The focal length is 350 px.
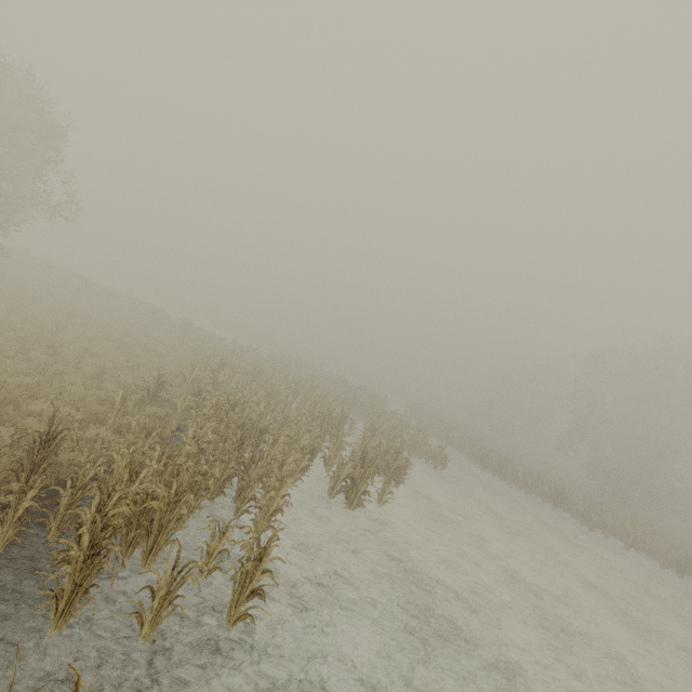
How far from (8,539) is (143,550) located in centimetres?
187

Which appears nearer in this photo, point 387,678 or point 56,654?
point 56,654

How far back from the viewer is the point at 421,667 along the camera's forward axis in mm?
6766

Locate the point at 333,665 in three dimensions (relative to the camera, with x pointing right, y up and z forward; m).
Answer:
(-0.21, -5.52, 5.97)

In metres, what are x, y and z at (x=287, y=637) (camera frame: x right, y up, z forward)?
(-1.04, -5.14, 6.10)

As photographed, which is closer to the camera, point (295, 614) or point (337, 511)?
point (295, 614)

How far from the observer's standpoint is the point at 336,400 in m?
23.5

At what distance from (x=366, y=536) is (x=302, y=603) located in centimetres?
409

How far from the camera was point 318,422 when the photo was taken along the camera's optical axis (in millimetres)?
16844

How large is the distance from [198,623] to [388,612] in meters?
4.36

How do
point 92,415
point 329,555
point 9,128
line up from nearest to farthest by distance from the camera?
point 329,555 → point 92,415 → point 9,128

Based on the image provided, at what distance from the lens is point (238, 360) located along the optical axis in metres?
22.1

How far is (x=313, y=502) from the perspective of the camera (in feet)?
37.4

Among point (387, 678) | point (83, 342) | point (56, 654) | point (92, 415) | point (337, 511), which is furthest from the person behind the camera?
point (83, 342)

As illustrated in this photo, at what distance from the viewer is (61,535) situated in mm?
6027

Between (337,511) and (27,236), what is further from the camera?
(27,236)

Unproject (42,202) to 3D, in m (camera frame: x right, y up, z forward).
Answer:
(-18.85, 8.90, 21.50)

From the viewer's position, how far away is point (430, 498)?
16.8m

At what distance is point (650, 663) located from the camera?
1053 centimetres

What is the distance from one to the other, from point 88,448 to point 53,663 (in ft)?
17.3

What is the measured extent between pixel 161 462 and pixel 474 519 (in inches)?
596

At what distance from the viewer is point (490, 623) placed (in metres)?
9.16
